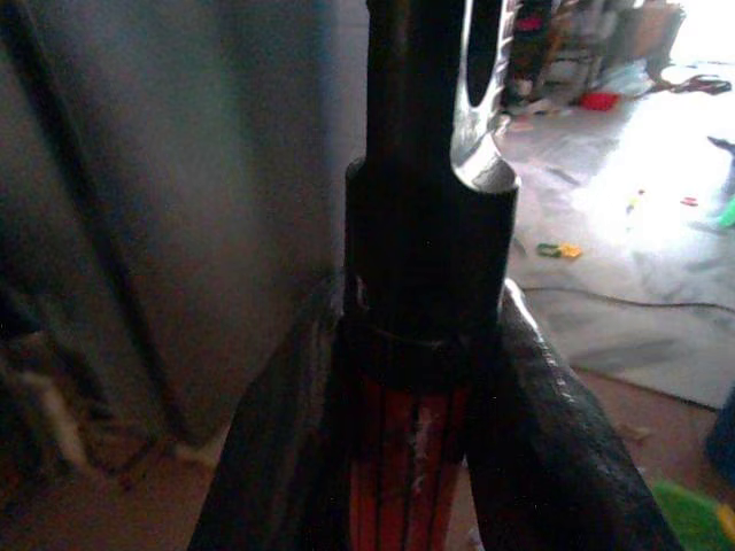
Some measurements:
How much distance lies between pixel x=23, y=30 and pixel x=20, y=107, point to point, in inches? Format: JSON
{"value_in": 3.9}
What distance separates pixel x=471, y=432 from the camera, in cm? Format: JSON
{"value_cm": 7.2}
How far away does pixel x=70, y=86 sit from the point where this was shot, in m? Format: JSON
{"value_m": 0.501}
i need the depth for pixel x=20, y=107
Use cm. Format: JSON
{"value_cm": 52.2}
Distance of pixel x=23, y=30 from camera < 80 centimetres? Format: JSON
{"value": true}
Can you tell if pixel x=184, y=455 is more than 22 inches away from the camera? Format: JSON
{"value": true}
